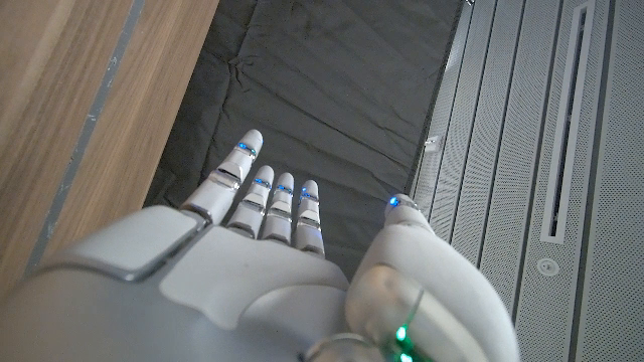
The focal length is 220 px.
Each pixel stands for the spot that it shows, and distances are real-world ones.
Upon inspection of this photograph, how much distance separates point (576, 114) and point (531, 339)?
3.487 feet

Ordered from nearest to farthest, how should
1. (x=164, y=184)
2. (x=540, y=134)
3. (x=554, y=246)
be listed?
1. (x=164, y=184)
2. (x=554, y=246)
3. (x=540, y=134)

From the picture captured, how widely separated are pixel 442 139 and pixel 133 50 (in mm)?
2027

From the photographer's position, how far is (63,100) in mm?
204

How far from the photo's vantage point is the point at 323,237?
795 mm

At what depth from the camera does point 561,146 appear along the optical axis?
1.158m

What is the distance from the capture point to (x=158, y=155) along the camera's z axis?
465mm

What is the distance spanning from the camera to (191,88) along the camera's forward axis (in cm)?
57.3

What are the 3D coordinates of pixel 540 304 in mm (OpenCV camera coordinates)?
(1046, 510, 1046)

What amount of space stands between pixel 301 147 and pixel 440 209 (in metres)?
1.370

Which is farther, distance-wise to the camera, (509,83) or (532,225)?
(509,83)

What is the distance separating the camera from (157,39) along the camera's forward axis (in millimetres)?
320

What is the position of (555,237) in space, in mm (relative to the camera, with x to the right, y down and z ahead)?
(1144, 228, 1072)

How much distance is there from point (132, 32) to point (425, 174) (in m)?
1.976

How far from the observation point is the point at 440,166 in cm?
178.3

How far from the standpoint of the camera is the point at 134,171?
1.278 feet

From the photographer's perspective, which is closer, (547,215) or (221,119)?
(221,119)

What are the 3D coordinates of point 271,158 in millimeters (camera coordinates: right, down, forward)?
(-143, -80, 687)

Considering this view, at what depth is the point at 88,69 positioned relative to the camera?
0.717 ft

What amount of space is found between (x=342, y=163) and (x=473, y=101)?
1505mm

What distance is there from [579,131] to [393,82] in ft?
3.390

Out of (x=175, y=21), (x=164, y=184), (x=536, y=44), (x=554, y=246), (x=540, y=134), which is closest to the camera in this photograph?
(x=175, y=21)

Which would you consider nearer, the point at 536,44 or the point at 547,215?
the point at 547,215
